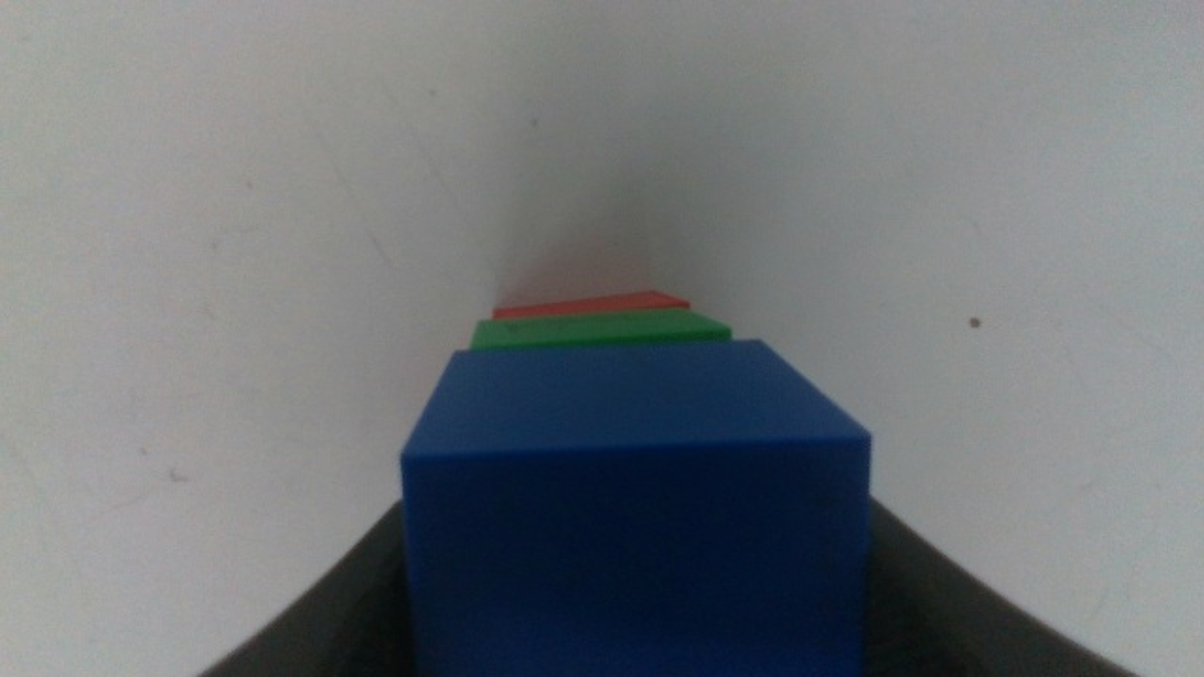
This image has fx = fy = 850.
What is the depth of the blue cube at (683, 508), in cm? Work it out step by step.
Actual size ≈ 5.5 cm
Edge pixels: (405, 508), (868, 508)
Size in pixels = 868 - 405 = 463 px
Depth = focal length * actual size / size in pixels = 850 * 5.5 / 463 = 10.1 cm
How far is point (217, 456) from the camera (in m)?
0.247
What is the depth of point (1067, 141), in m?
0.264
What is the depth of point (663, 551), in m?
0.101
